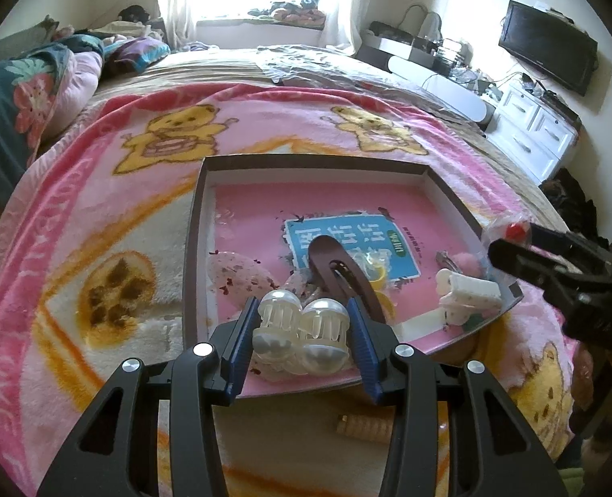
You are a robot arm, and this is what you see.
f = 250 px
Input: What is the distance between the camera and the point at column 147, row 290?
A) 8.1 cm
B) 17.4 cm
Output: B
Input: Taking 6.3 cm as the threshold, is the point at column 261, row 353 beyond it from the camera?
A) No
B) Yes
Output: B
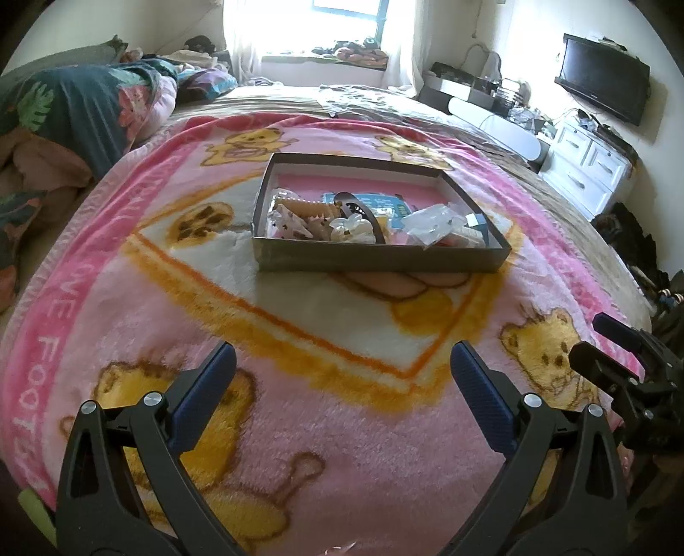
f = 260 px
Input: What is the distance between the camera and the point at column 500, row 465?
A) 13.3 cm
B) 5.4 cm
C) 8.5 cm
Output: A
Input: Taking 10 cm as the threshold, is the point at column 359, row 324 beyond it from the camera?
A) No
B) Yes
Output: B
